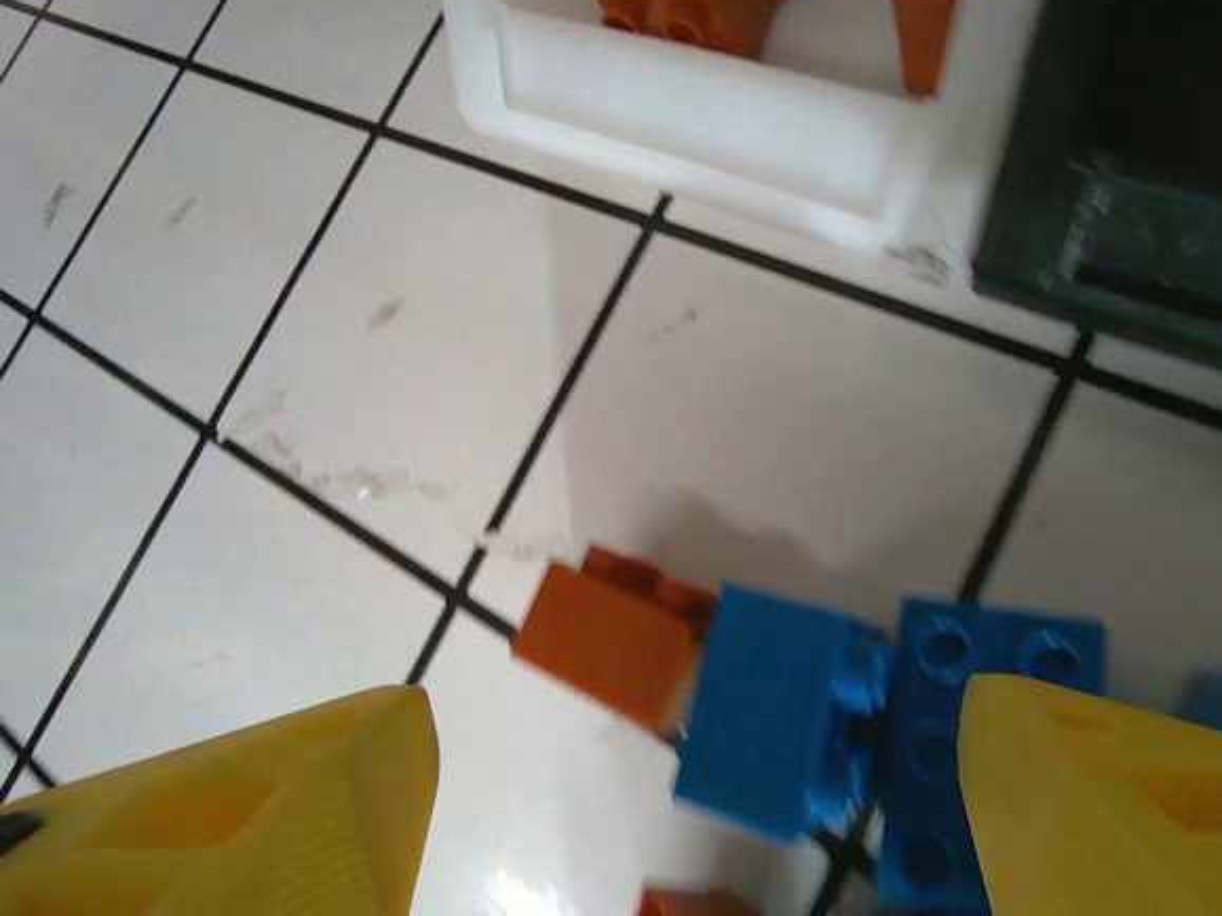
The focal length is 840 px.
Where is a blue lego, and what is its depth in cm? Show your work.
Position in the image: (790, 699)
Edge pixels: (760, 834), (813, 608)
Size in pixels = √((813 - 760)² + (834 - 608)²) = 232 px
True size ≈ 3.1 cm
Distance = focal length × true size / size in pixels = 840 × 3.1 / 232 = 11.2 cm
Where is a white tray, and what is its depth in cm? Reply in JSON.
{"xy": [805, 140], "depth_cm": 14.7}
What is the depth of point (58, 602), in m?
0.238
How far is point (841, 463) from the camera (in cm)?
17.1
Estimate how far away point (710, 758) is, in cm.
11.8
